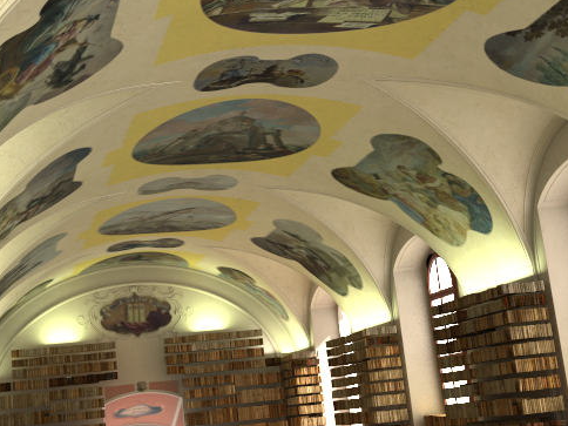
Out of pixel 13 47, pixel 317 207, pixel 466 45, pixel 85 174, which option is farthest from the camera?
pixel 317 207

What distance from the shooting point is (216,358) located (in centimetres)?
3527

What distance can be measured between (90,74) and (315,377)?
71.3 feet

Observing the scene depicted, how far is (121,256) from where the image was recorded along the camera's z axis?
3402cm

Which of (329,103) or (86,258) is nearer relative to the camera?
(329,103)

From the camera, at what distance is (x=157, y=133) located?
65.1ft

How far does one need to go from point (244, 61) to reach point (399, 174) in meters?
6.10

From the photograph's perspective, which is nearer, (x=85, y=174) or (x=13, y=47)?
(x=13, y=47)

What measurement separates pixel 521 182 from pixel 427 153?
1869mm

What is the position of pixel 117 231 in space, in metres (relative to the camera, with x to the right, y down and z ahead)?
(-4.72, 0.53, 29.42)

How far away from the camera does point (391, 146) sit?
20.6 m

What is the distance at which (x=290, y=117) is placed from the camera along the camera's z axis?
20.1m

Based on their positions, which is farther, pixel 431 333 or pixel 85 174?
pixel 431 333

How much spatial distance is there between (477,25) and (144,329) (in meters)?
22.8

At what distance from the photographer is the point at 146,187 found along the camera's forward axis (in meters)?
24.4

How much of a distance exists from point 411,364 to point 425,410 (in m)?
1.21

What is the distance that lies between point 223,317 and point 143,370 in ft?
10.9

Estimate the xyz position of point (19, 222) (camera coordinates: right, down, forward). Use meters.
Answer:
(-5.37, 0.19, 20.92)

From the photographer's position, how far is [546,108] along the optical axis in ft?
55.1

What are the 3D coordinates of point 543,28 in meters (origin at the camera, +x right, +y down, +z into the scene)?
(3.68, -2.62, 14.86)

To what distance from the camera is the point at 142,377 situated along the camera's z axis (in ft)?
116

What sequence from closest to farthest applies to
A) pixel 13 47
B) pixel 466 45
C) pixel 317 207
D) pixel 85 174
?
1. pixel 13 47
2. pixel 466 45
3. pixel 85 174
4. pixel 317 207

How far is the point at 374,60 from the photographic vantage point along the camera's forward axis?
55.8ft
